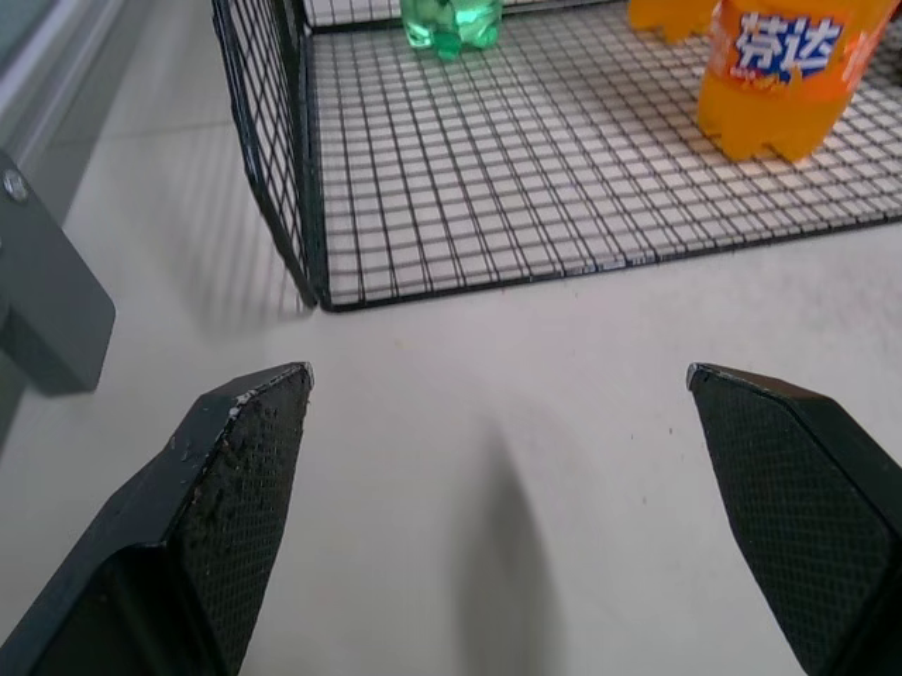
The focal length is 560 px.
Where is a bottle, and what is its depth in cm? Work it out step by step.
Location: (443, 27)
Edges: (406, 30), (498, 30)
Apparent size = 498 - 406 = 92 px
True size: about 5.2 cm
Distance from the camera = focal length * true size / apparent size = 560 * 5.2 / 92 = 31.7 cm
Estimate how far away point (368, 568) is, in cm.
13.7
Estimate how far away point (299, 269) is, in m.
0.166
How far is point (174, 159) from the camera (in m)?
0.267
